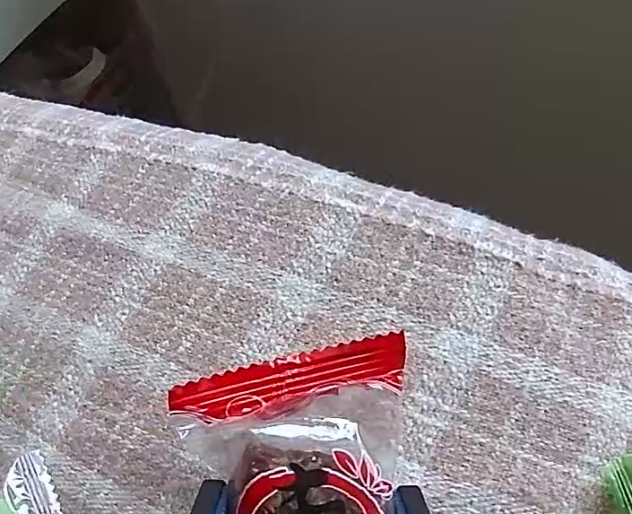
As the crow flies, the surface at (597,164) to the surface at (313,420) is 56.1 cm.
The distance separating the surface at (523,450) and the surface at (25,442) is roughly 14.4 cm.
Relative to the camera, the surface at (597,164) sits at a depth of 55.7 cm.
The real-world distance between the surface at (527,365) and the surface at (110,408) is approximately 11.9 cm.
Comparing how far the surface at (313,420) and the surface at (110,408) are from the camera, the farther is the surface at (110,408).
For the surface at (523,450) versus the surface at (475,28), closer to the camera is the surface at (523,450).
Relative to the camera, the surface at (527,365) sits at a depth of 14.1 cm.
